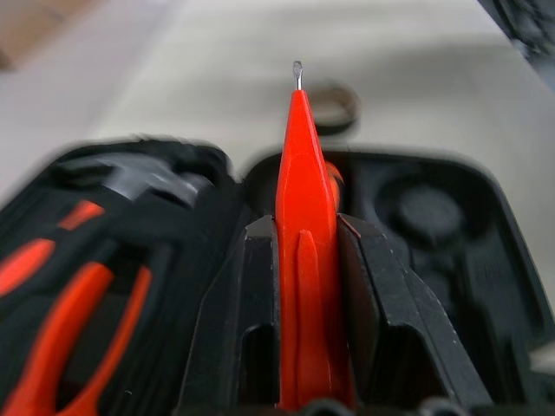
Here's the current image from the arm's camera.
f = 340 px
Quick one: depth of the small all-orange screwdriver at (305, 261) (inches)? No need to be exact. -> Around 3 in
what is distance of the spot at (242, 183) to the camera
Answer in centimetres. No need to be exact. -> Around 20 cm
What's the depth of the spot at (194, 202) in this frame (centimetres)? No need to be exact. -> Around 19 cm
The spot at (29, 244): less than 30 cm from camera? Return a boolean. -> True
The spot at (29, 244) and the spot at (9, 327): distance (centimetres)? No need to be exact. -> Around 5 cm
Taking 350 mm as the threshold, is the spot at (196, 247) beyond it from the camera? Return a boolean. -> False
